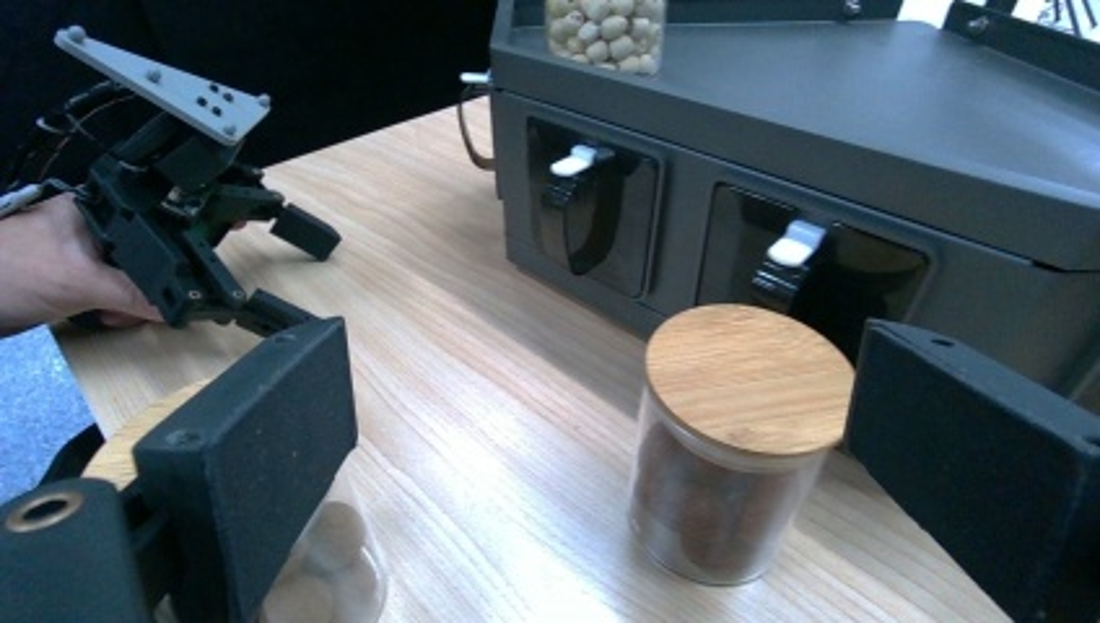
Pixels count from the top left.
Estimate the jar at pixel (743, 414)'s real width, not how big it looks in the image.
~4.9 centimeters.
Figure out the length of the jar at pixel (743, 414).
~8.8 centimeters.
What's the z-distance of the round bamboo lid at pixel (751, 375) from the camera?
~15.8 centimeters.
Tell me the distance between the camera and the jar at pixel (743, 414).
~14.7 centimeters.
